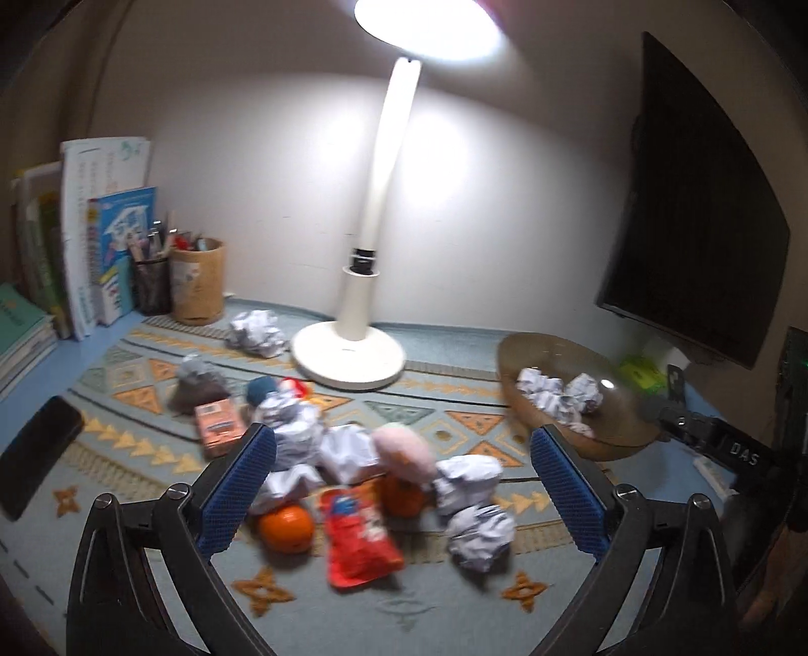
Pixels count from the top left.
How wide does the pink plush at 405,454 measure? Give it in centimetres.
3.4 centimetres
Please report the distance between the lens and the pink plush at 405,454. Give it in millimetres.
194 millimetres
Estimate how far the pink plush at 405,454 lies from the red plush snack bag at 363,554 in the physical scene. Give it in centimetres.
7.9 centimetres
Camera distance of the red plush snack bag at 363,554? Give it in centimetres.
17.3 centimetres
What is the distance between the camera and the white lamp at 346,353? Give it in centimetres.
41.4 centimetres
